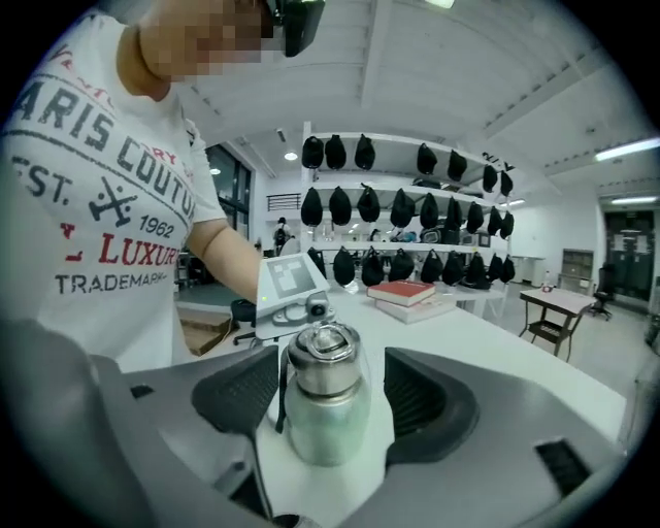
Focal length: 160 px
- The surface at x=399, y=334 closer than 60 cm to the lens?
- Yes.
- Estimate the distance from the camera to the surface at x=414, y=340. A rough figure will do.
- 32 cm.
- Range to the surface at x=252, y=217? A rough figure will do.
- 560 cm.
- how far away is the surface at x=399, y=334 from the surface at x=273, y=263
A rough figure will do.
- 34 cm.
- Depth comparison between the surface at x=305, y=232 and the surface at x=186, y=272: which is farther?
- The surface at x=186, y=272.
